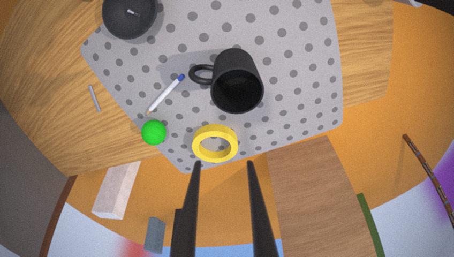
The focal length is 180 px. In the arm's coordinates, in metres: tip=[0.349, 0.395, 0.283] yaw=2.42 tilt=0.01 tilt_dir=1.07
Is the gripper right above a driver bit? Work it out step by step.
Driver bit: pixel (94, 98)
Spot straight below the gripper: (223, 44)
Error right in the image ≈ -0.297 m
Error up in the image ≈ -0.089 m
Image right, in the arm's axes = (cos(yaw), sin(yaw)) = (cos(2.42), sin(2.42)) = (-0.751, 0.661)
Image up, in the arm's axes = (-sin(yaw), cos(yaw)) = (-0.661, -0.751)
Move = error right × image right + error up × image up = -0.297 × (-0.751, 0.661) + (-0.089) × (-0.661, -0.751) = (0.282, -0.129) m
Target = tip + move = (0.349, 0.395) + (0.282, -0.129) = (0.631, 0.266) m
Length of the move = √(0.282² + (-0.129)²) = 0.310 m
Lined up (within 0.02 m)? 0.310 ≥ 0.02, so no
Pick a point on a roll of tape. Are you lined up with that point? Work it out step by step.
Roll of tape: pixel (214, 131)
Spot straight below the gripper: (223, 44)
Error right in the image ≈ -0.019 m
Error up in the image ≈ -0.175 m
Image right, in the arm's axes = (cos(yaw), sin(yaw)) = (cos(2.42), sin(2.42)) = (-0.751, 0.661)
Image up, in the arm's axes = (-sin(yaw), cos(yaw)) = (-0.661, -0.751)
Move = error right × image right + error up × image up = -0.019 × (-0.751, 0.661) + (-0.175) × (-0.661, -0.751) = (0.130, 0.119) m
Target = tip + move = (0.349, 0.395) + (0.130, 0.119) = (0.479, 0.514) m
Length of the move = √(0.130² + 0.119²) = 0.176 m
Lined up (within 0.02 m)? 0.176 ≥ 0.02, so no
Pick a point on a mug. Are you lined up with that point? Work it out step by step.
Mug: pixel (232, 83)
Spot straight below the gripper: (223, 44)
Error right in the image ≈ 0.017 m
Error up in the image ≈ -0.073 m
Image right, in the arm's axes = (cos(yaw), sin(yaw)) = (cos(2.42), sin(2.42)) = (-0.751, 0.661)
Image up, in the arm's axes = (-sin(yaw), cos(yaw)) = (-0.661, -0.751)
Move = error right × image right + error up × image up = 0.017 × (-0.751, 0.661) + (-0.073) × (-0.661, -0.751) = (0.035, 0.066) m
Target = tip + move = (0.349, 0.395) + (0.035, 0.066) = (0.384, 0.461) m
Length of the move = √(0.035² + 0.066²) = 0.075 m
Lined up (within 0.02 m)? 0.075 ≥ 0.02, so no
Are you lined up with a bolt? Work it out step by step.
Bolt: pixel (133, 13)
Spot straight below the gripper: (223, 44)
Error right in the image ≈ -0.151 m
Error up in the image ≈ 0.073 m
Image right, in the arm's axes = (cos(yaw), sin(yaw)) = (cos(2.42), sin(2.42)) = (-0.751, 0.661)
Image up, in the arm's axes = (-sin(yaw), cos(yaw)) = (-0.661, -0.751)
Move = error right × image right + error up × image up = -0.151 × (-0.751, 0.661) + 0.073 × (-0.661, -0.751) = (0.065, -0.155) m
Target = tip + move = (0.349, 0.395) + (0.065, -0.155) = (0.414, 0.240) m
Length of the move = √(0.065² + (-0.155)²) = 0.168 m
Lined up (within 0.02 m)? 0.168 ≥ 0.02, so no
